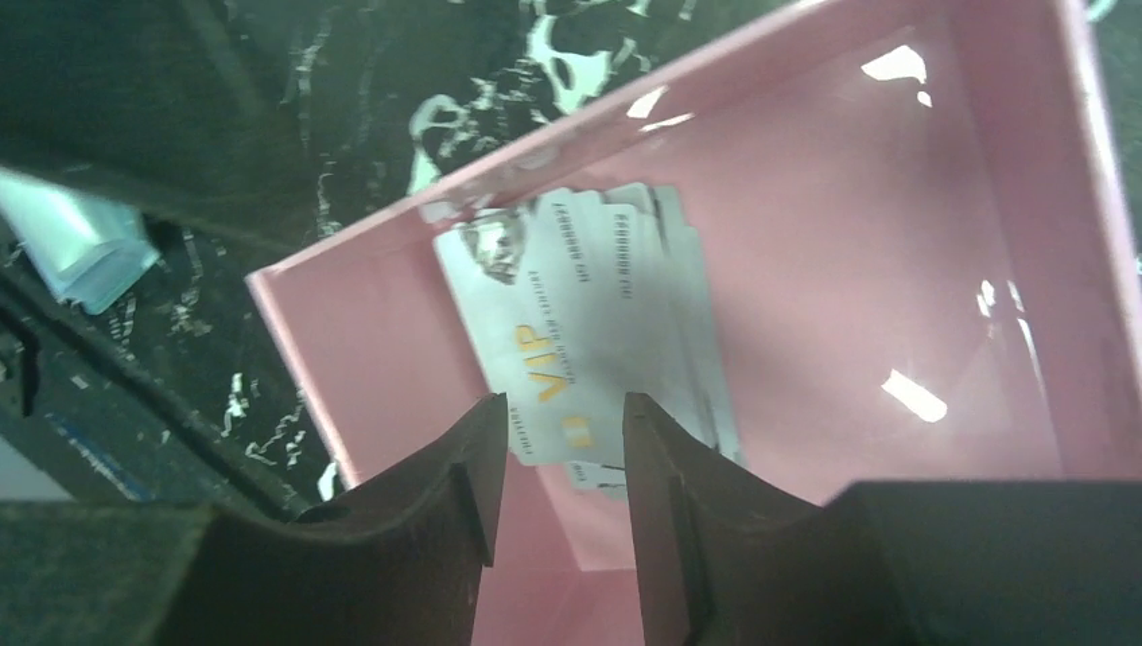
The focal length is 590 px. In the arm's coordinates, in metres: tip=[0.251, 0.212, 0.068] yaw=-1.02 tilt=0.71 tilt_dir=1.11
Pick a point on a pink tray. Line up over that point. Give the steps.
Pink tray: at (874, 137)
Spot straight below the gripper: (596, 353)
Offset right in the image ≈ 0.071 m
Offset up in the image ≈ 0.063 m
Image right, in the arm's axes = (cos(yaw), sin(yaw)) = (cos(-1.02), sin(-1.02)) = (0.523, -0.852)
Image up, in the arm's axes = (-sin(yaw), cos(yaw)) = (0.852, 0.523)
Move = offset right × image right + offset up × image up = 0.071 × (0.523, -0.852) + 0.063 × (0.852, 0.523) = (0.091, -0.028) m
Target = tip + move = (0.251, 0.212) + (0.091, -0.028) = (0.342, 0.184) m
Distance to move = √(0.091² + (-0.028)²) = 0.095 m
Lined up to begin with (within 0.02 m)? 0.095 ≥ 0.02, so no
